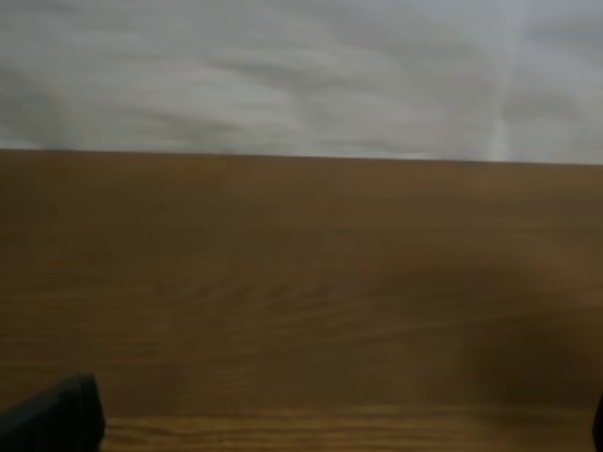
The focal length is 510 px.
What's the as-the-crow-flies distance from the spot at <165, 207> to the spot at <434, 264> in cm? A rough figure will do.
=> Around 27 centimeters
What's the as-the-crow-flies distance from the spot at <595, 405> to the spot at <413, 198> in cm? A rough figure will do.
=> Around 29 centimeters
What's the as-the-crow-flies distance from the spot at <257, 383> to the spot at <257, 27> in cm? A rough figure will do.
=> Around 40 centimeters
distance camera the spot at <434, 264>
Answer in cm. A rough figure will do.
=> Around 45 centimeters
